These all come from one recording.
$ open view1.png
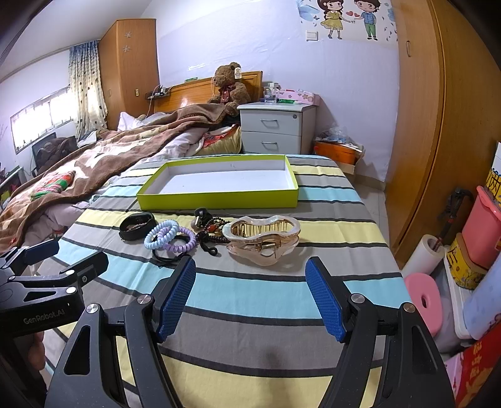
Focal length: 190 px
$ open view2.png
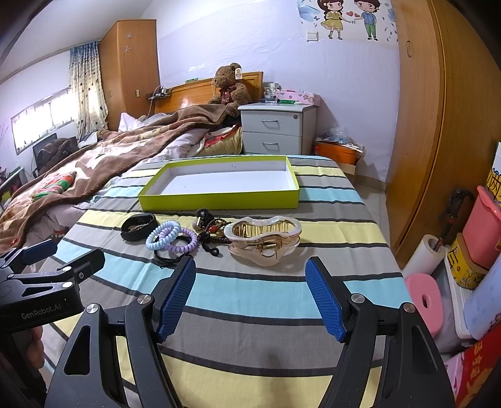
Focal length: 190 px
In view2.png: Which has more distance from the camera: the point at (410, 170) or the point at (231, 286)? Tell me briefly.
The point at (410, 170), it's more distant.

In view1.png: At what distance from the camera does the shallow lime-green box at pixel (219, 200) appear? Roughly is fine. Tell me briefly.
30 centimetres.

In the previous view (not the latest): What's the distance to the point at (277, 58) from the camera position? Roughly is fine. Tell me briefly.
116 centimetres, roughly.

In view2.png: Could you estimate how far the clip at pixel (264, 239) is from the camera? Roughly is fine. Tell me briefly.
Somewhere near 20 centimetres.

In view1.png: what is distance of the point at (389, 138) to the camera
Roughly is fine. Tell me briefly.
Roughly 107 centimetres.

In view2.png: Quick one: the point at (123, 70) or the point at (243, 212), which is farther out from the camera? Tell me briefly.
That's the point at (123, 70).

